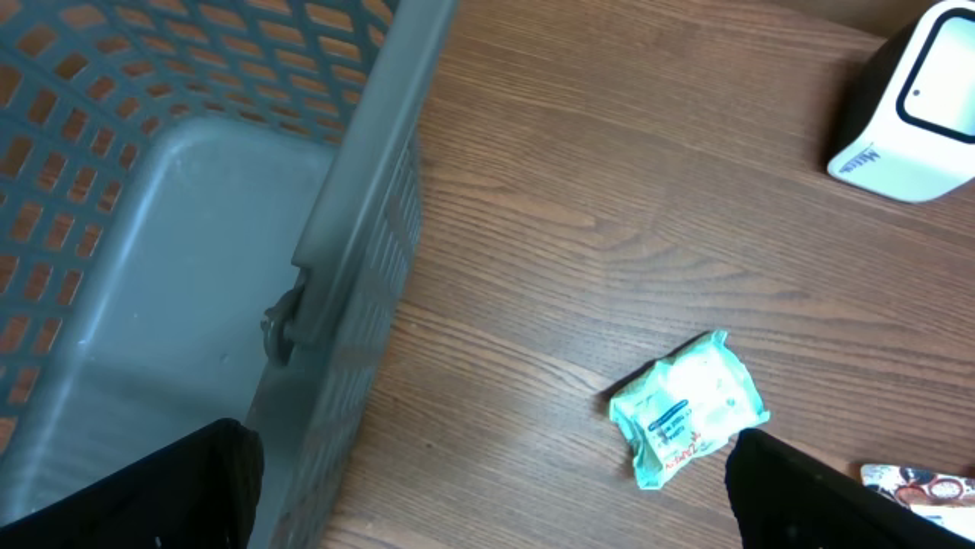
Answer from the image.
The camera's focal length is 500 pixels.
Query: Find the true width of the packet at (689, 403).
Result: approximately 10.3 centimetres
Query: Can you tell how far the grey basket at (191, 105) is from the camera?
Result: approximately 38.5 centimetres
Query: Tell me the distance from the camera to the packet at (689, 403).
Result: approximately 36.7 centimetres
